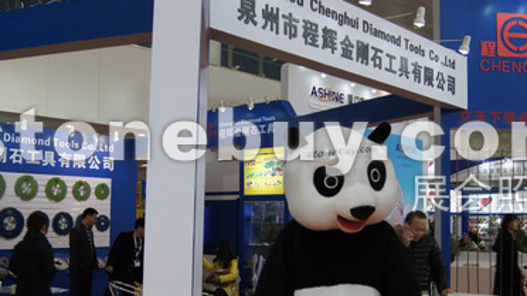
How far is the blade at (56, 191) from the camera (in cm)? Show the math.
Edges: (56, 177), (56, 202)
Real size ~ 42.2 cm
Apparent size = 202 - 177 = 25 px
Focal length ~ 640 px
Depth = focal length * real size / apparent size = 640 * 42.2 / 25 = 1080.3 cm
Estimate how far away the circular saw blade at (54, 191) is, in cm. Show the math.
Edges: (56, 177), (56, 202)
Real size ~ 42.2 cm
Apparent size = 202 - 177 = 25 px
Depth = focal length * real size / apparent size = 640 * 42.2 / 25 = 1080.3 cm
